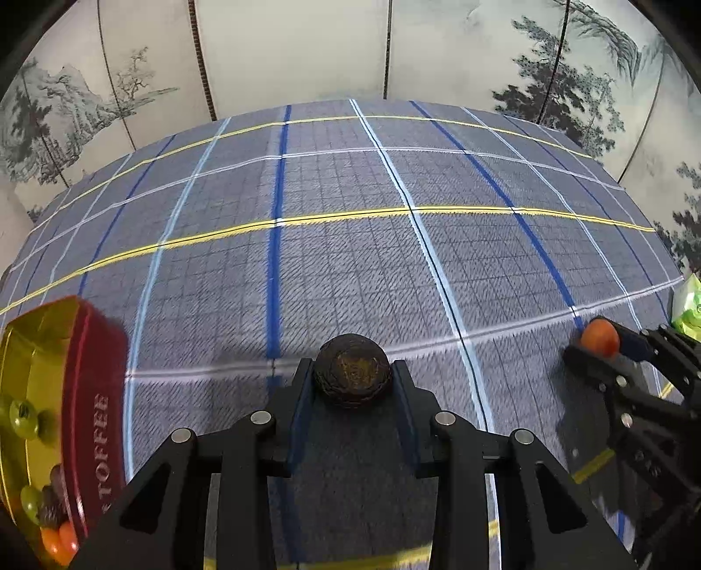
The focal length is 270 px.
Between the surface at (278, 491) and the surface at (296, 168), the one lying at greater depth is the surface at (296, 168).
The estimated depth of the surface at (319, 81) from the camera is 0.556 m.
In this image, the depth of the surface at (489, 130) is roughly 0.322 m.
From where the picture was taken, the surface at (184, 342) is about 0.138 m away.
